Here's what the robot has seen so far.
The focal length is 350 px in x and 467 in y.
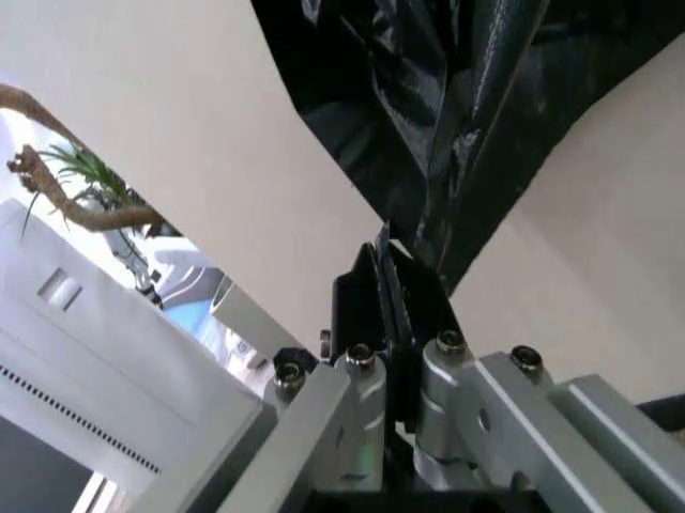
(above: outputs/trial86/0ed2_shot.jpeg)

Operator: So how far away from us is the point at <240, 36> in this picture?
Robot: 35.0 centimeters from the camera.
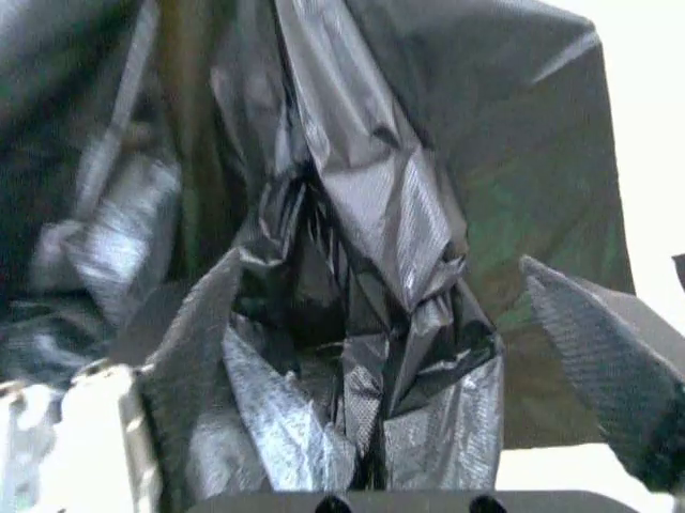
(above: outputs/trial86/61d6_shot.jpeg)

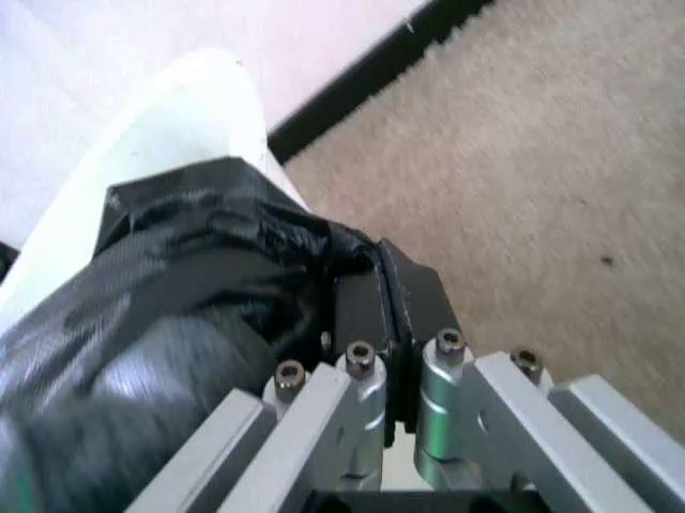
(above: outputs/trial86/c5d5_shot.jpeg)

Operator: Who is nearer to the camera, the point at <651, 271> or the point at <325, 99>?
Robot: The point at <651, 271> is closer to the camera.
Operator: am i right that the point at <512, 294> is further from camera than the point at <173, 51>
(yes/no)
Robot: no
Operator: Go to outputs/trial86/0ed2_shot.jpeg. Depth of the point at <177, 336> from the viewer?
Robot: Approximately 109.2 centimeters.
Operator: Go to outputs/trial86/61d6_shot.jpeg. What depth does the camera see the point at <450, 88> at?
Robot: The depth is 18.2 centimeters.
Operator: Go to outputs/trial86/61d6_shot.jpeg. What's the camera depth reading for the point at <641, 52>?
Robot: Its depth is about 18.6 centimeters.
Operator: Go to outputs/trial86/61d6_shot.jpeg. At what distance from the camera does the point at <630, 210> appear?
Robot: Roughly 22.1 centimeters.
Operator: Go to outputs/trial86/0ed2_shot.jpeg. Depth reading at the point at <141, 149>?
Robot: The point at <141, 149> sits about 47.8 centimeters away.
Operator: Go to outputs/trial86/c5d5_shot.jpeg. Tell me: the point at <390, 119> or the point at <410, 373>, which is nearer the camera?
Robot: That would be the point at <410, 373>.
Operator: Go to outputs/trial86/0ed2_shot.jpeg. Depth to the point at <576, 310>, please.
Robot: Approximately 41.4 centimeters.
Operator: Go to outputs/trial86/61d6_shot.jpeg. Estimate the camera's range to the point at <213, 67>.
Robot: Depth: 17.0 centimeters.
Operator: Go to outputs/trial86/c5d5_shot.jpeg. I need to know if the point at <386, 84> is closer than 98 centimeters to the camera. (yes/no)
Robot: yes
